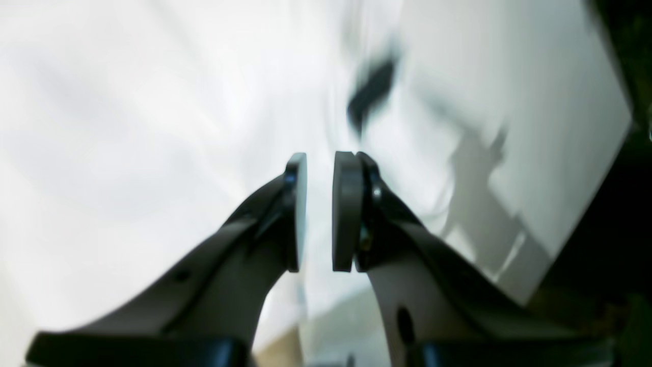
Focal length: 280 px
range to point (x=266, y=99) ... 179 mm.
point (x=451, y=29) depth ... 255 mm.
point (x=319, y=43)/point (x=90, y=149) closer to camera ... Point (x=90, y=149).
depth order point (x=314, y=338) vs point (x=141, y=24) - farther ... Point (x=314, y=338).
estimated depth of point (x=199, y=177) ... 163 mm.
